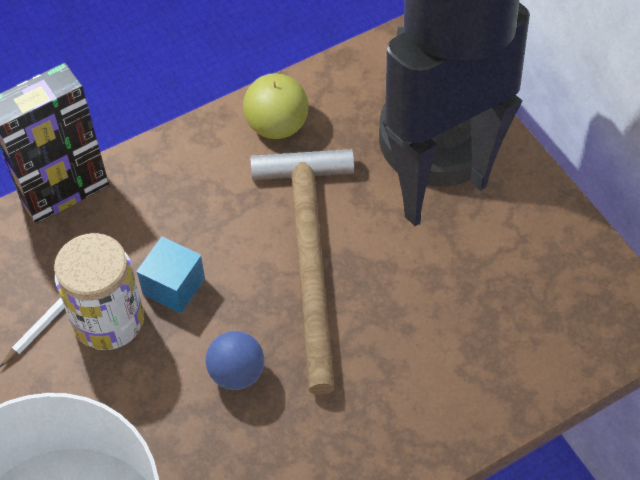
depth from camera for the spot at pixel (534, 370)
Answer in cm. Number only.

117.2

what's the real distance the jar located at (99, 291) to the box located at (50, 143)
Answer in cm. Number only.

18.2

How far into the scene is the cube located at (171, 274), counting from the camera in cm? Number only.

117.9

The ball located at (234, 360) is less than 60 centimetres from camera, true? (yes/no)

No

